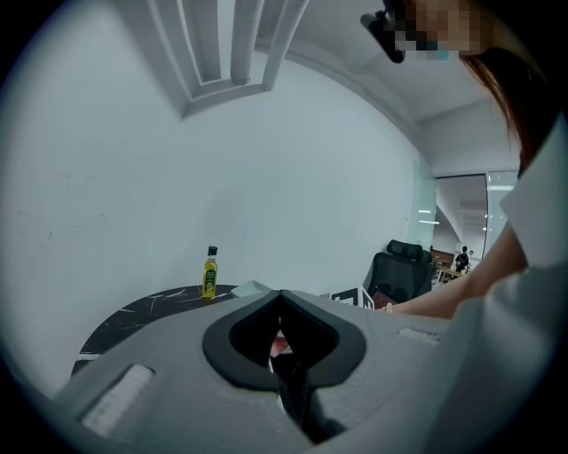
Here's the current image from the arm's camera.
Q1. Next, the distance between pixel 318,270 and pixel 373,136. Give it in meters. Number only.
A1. 1.388

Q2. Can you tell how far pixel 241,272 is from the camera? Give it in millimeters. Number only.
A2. 840

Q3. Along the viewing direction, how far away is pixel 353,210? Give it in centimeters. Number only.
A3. 101.7

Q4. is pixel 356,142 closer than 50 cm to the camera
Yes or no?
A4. no

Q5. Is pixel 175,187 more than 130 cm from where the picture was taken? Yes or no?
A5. no

